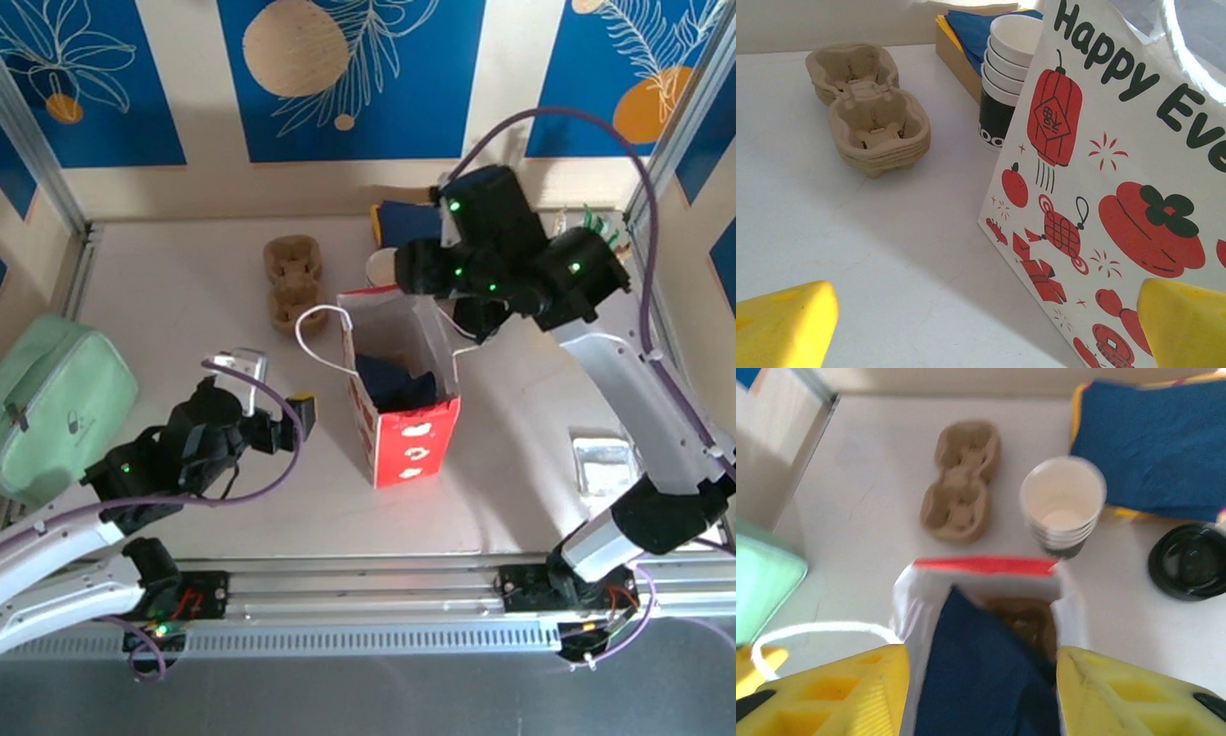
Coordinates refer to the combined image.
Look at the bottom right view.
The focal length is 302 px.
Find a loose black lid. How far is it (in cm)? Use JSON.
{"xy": [1189, 561], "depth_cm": 36.9}
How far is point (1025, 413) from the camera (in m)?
0.571
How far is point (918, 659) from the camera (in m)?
0.251
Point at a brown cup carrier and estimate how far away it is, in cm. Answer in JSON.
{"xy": [1031, 621], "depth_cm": 43.6}
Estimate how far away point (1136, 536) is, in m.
0.442
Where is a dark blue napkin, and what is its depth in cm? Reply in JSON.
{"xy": [981, 675], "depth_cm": 29.2}
